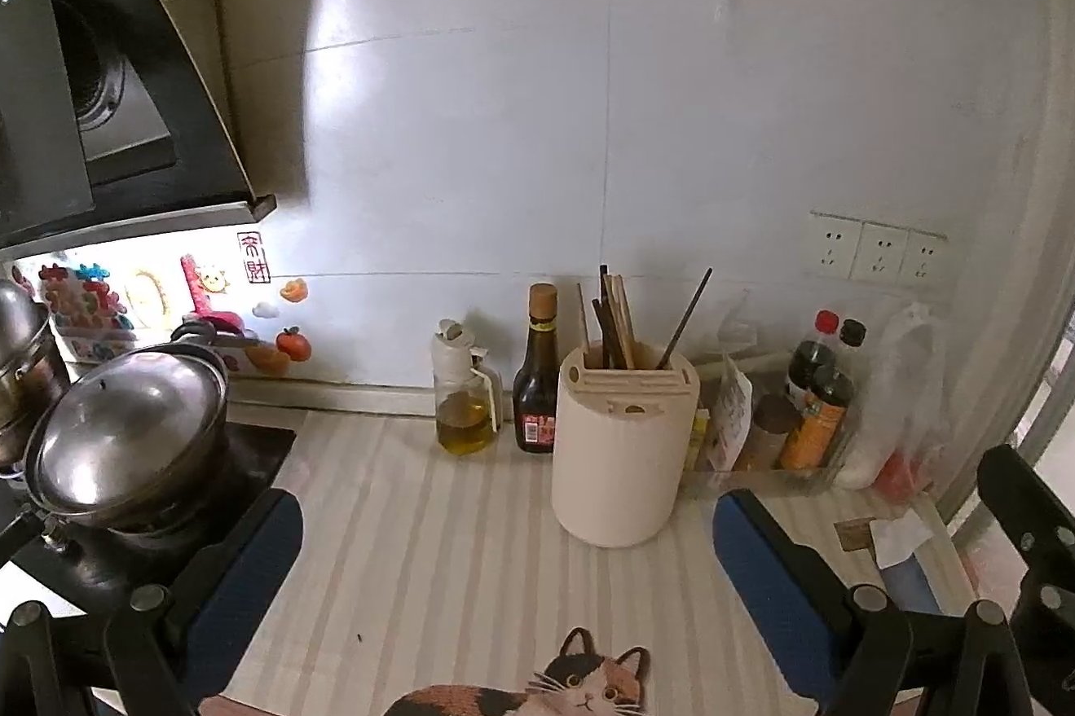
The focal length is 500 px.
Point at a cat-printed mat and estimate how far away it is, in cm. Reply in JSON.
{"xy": [517, 713], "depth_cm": 38.1}
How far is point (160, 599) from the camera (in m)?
0.066
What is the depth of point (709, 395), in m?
0.609
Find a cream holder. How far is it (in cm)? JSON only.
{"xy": [619, 453], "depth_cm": 45.5}
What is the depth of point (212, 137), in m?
0.416
